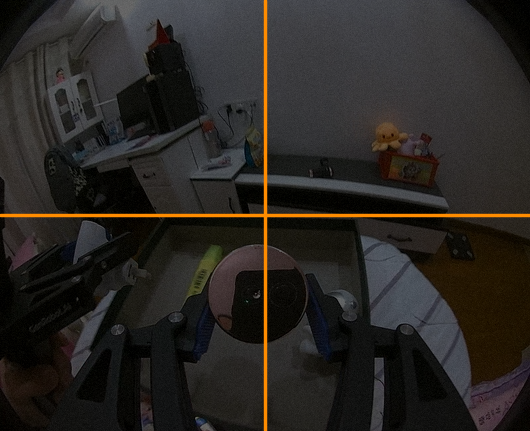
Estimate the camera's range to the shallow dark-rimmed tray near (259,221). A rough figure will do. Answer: Approx. 262 millimetres
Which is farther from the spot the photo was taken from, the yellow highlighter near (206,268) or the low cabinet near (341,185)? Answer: The low cabinet
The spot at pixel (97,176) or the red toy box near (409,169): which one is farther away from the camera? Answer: The spot at pixel (97,176)
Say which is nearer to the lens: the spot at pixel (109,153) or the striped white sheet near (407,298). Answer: The striped white sheet near (407,298)
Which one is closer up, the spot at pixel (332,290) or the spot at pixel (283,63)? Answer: The spot at pixel (332,290)
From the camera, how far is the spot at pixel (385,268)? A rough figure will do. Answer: Approx. 226 millimetres
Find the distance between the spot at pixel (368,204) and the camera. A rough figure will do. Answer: Approx. 884 millimetres
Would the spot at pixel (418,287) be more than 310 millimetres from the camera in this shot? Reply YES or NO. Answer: NO
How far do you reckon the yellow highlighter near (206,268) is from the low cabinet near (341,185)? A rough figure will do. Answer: Approx. 834 millimetres
